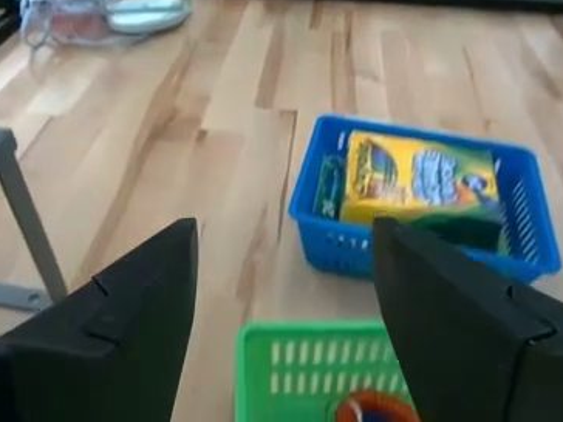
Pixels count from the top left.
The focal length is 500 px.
[request] How far from the camera would you say the yellow-green crayon box at x=415, y=180 is? (Unit: cm) Tell me briefly.
[reply] 33.3 cm or so.
[request] Looking at this picture, how long is the yellow-green crayon box at x=415, y=180? (Unit: cm) Tell me briefly.
[reply] Probably 9.5 cm.
